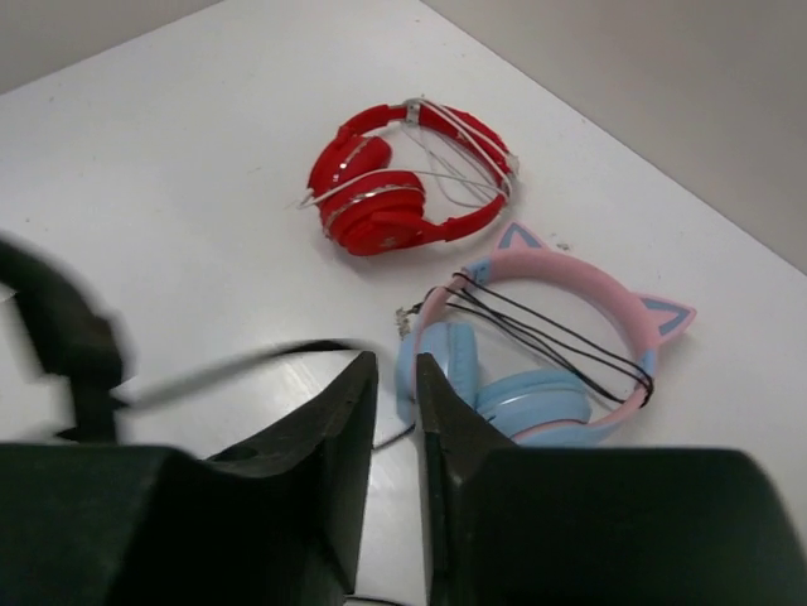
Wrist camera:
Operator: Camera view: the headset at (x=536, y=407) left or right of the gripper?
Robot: right
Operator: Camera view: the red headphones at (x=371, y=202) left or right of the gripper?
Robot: left
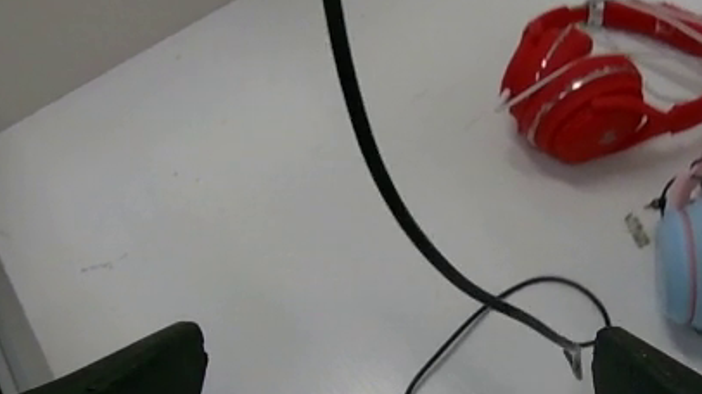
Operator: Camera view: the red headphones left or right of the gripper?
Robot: right
